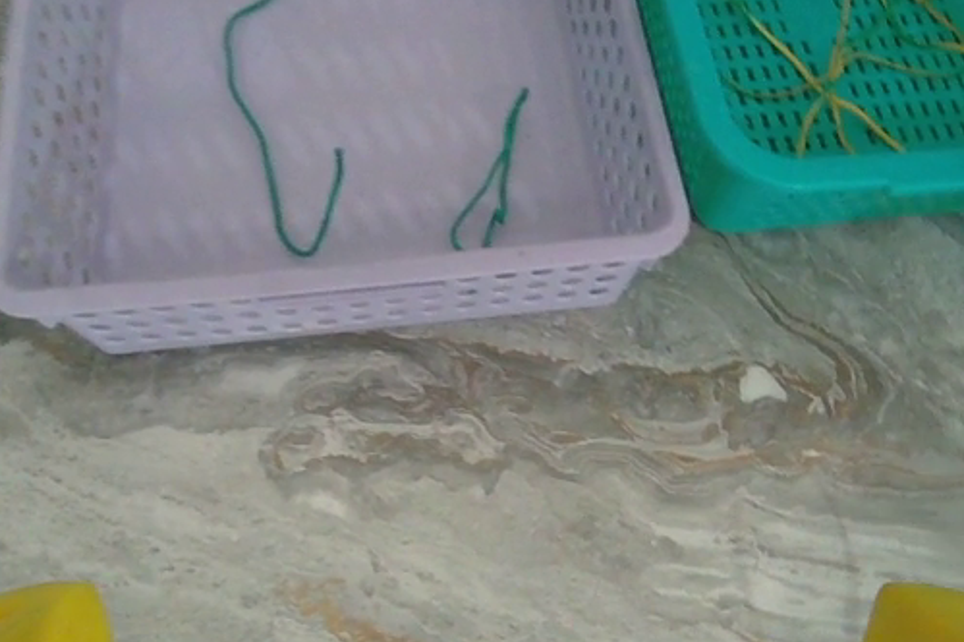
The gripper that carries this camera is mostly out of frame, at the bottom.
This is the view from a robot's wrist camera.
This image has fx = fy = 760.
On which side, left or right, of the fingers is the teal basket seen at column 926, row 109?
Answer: Right
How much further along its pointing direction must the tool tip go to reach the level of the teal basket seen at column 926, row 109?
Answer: Roughly 35.2 cm
